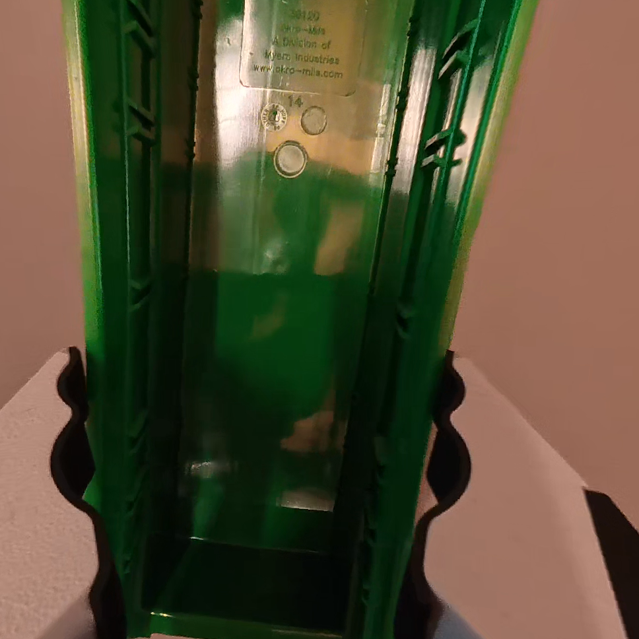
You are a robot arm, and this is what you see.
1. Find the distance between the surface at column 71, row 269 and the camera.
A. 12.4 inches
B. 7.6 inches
A
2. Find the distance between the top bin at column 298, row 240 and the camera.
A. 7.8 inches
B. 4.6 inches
A
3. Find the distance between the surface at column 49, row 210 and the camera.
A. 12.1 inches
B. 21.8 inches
A
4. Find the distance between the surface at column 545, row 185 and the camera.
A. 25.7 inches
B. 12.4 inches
B
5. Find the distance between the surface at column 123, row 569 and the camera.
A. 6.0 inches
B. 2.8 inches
A
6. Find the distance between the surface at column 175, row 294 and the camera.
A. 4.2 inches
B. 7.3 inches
B
